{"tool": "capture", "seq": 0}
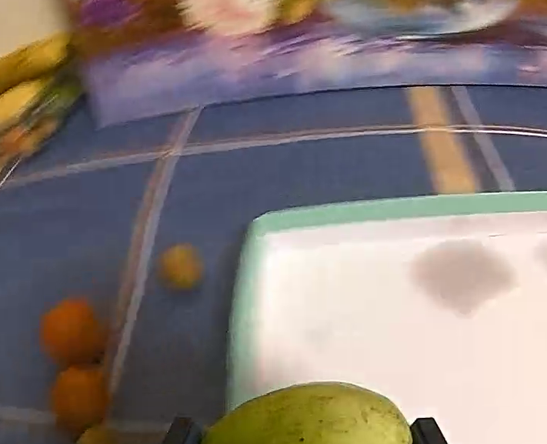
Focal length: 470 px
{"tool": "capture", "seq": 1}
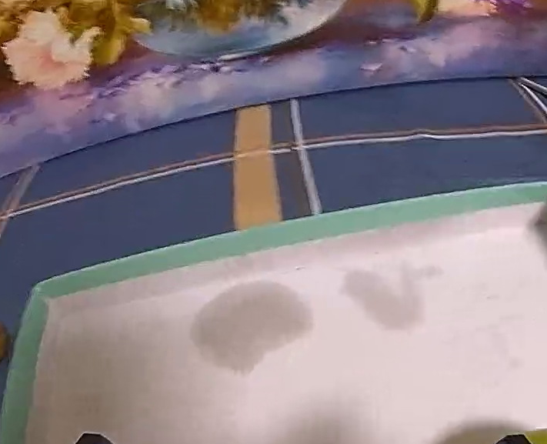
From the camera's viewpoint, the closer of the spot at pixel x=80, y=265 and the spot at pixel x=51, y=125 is the spot at pixel x=80, y=265.
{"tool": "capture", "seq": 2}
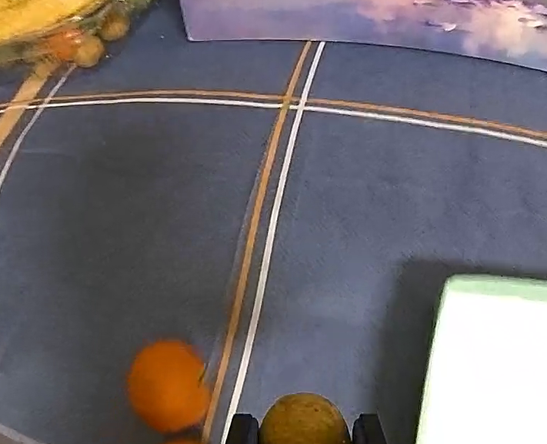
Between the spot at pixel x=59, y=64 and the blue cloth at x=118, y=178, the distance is 16.6 cm.
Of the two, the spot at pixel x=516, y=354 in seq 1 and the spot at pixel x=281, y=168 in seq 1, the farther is the spot at pixel x=281, y=168 in seq 1.
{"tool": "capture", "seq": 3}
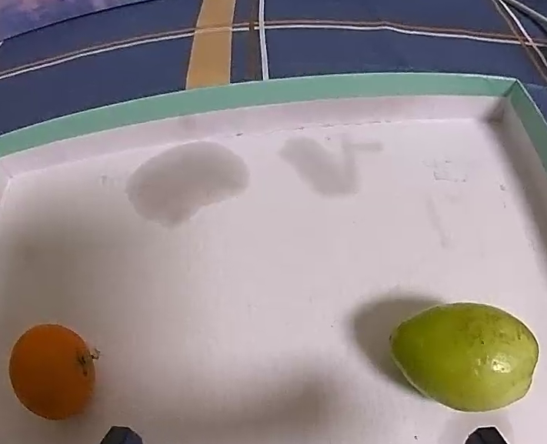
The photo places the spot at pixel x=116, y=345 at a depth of 18.5 cm.
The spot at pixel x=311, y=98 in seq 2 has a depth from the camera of 28.7 cm.
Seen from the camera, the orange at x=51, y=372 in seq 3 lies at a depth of 15.0 cm.
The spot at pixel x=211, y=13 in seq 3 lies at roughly 33.0 cm from the camera.
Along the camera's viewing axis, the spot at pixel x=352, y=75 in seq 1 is 37.1 cm out.
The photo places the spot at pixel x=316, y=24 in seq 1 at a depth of 34.9 cm.
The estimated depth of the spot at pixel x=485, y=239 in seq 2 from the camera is 22.1 cm.
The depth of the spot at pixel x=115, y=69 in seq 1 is 36.1 cm.
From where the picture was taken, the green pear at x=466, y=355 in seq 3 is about 13.8 cm away.
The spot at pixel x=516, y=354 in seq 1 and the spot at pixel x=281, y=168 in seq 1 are 18.4 cm apart.
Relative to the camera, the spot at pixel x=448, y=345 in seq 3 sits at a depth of 14.2 cm.
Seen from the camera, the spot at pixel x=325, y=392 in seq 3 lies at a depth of 16.8 cm.
